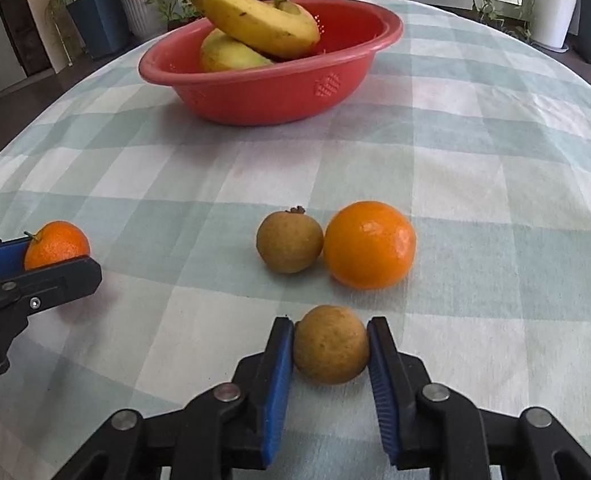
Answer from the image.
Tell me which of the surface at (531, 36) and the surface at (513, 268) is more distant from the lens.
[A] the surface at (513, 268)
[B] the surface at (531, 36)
B
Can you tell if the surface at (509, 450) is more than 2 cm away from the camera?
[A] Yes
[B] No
A
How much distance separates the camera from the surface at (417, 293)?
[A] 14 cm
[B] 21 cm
A
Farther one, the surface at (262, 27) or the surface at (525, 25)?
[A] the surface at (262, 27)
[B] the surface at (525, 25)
B
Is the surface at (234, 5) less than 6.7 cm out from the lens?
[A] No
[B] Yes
A
